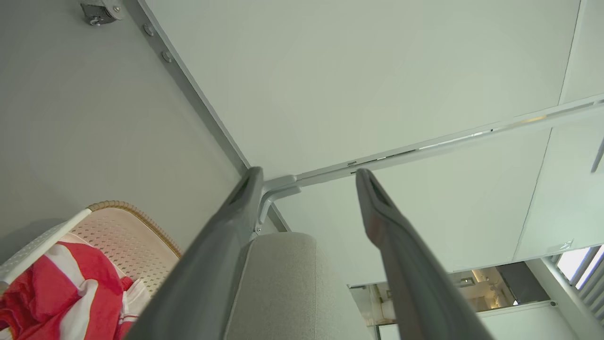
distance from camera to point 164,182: 644 millimeters
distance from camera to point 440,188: 1015 millimeters
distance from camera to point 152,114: 662 millimeters
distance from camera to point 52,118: 426 millimeters
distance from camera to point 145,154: 609 millimeters
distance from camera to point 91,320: 330 millimeters
